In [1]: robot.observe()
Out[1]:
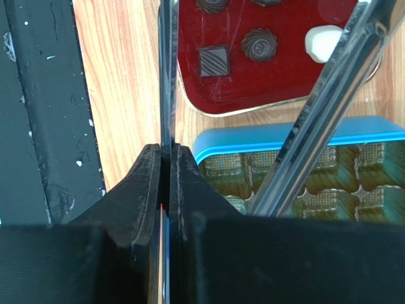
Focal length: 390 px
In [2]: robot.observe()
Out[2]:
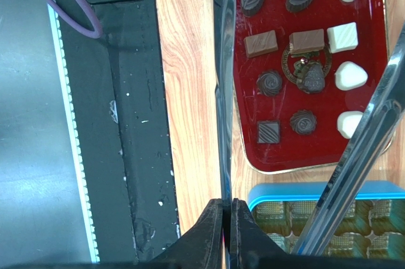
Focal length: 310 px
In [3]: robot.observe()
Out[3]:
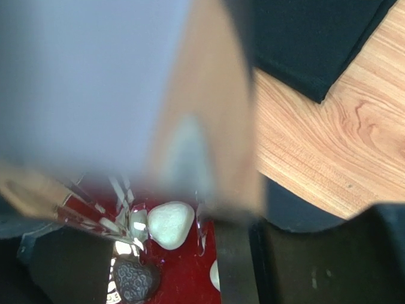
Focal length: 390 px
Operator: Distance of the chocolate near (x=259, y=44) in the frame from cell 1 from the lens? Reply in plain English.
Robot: The estimated depth of the chocolate near (x=259, y=44) in the frame from cell 1 from the camera is 322mm.
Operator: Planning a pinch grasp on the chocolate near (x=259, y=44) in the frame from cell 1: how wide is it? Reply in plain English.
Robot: The chocolate near (x=259, y=44) in the frame from cell 1 is approximately 28mm in width.
